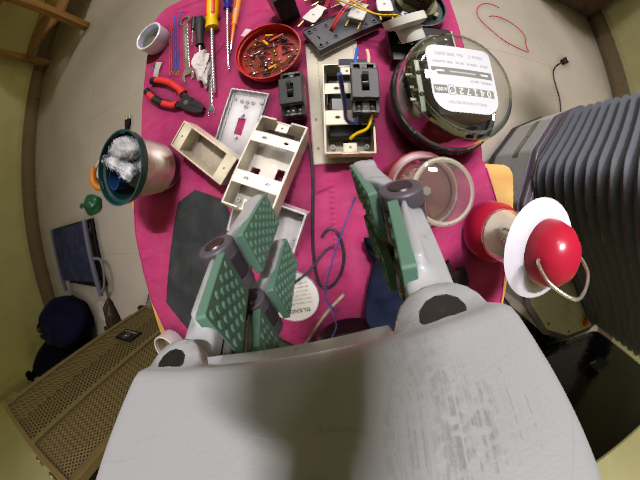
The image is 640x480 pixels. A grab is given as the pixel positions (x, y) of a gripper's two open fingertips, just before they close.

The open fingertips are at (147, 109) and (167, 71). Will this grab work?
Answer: No

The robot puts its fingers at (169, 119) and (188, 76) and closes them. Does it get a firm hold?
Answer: Yes

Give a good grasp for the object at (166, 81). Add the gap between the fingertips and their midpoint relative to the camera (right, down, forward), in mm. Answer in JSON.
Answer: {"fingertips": [[168, 115], [187, 81]], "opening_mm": 70, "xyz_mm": [-254, -253, 357]}

